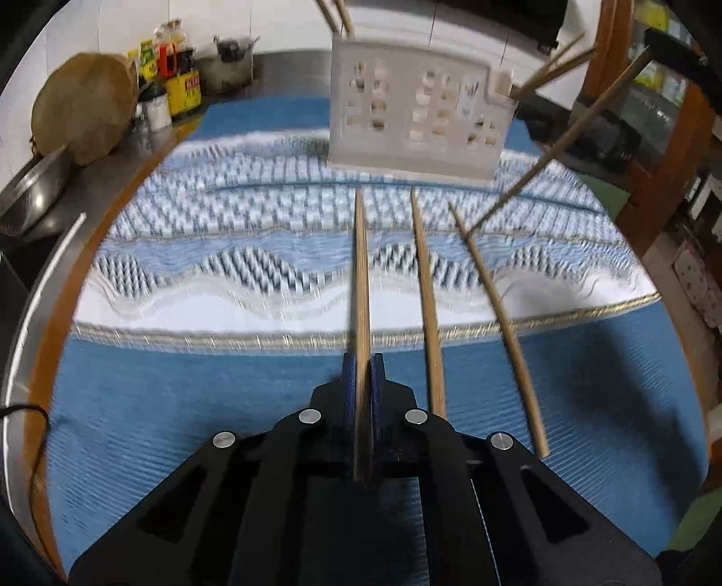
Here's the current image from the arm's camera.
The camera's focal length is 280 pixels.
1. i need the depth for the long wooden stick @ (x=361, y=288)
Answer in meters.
I'd estimate 0.179 m.
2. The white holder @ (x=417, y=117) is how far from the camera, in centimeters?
Looks like 22.4 cm.
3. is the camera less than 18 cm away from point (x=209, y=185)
no
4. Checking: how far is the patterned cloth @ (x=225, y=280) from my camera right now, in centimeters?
Roughly 17.9 cm from the viewpoint.
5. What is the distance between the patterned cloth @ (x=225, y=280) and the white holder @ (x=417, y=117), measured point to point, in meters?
About 0.221 m apart.
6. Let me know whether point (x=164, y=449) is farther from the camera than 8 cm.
yes
